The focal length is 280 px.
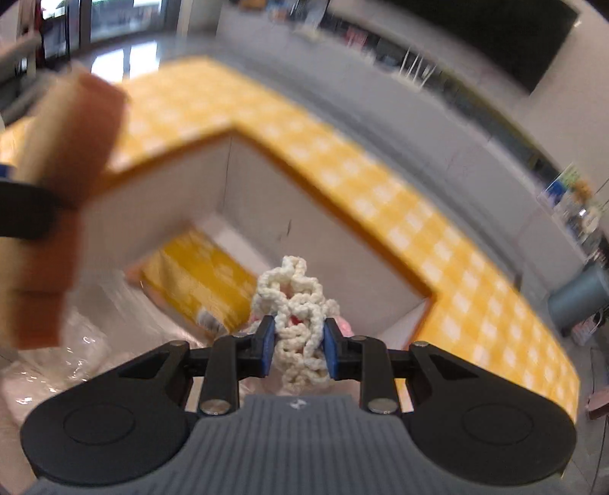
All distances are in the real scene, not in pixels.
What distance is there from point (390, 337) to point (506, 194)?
149.4cm

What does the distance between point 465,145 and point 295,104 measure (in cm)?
93.3

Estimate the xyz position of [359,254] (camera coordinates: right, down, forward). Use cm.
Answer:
(4.2, -0.1, 20.5)

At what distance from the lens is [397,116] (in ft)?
4.63

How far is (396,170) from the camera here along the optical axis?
50.27 inches

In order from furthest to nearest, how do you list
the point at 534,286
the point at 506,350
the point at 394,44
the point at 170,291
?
1. the point at 394,44
2. the point at 534,286
3. the point at 506,350
4. the point at 170,291

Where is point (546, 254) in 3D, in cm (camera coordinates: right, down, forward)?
(138.3, -0.7, 116.1)

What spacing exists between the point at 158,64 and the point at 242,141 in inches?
72.38

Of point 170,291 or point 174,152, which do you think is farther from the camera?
point 170,291

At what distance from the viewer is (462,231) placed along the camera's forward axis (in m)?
1.18

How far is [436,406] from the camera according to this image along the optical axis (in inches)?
2.11

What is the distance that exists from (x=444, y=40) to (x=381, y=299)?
1.75 m

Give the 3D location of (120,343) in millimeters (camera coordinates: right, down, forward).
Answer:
(-153, 74, 197)

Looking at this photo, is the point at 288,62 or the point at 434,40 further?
the point at 288,62

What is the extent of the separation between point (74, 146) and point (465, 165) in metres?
1.62

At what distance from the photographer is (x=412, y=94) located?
1.28m

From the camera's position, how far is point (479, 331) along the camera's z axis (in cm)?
31.9

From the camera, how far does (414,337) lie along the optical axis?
154 mm

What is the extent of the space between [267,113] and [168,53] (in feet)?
5.99

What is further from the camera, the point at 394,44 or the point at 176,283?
the point at 394,44

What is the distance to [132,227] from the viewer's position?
0.701 ft

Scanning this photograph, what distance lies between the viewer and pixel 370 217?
0.37m

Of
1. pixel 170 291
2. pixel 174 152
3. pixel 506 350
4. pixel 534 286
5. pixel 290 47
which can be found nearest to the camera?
pixel 174 152
